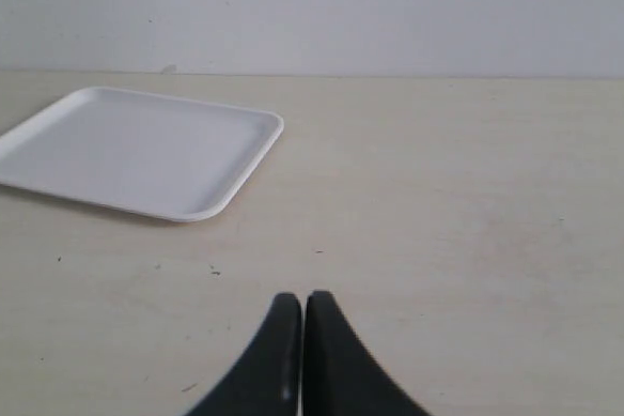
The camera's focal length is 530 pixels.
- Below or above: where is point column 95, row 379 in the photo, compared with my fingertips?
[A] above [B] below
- [B] below
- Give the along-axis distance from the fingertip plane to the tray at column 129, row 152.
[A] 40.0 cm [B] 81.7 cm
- [A] 40.0 cm
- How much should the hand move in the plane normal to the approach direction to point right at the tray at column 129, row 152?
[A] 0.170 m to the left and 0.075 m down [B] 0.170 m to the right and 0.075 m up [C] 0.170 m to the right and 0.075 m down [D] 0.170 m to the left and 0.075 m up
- [A] 0.170 m to the left and 0.075 m down
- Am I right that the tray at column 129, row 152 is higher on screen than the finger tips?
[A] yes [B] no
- [A] yes
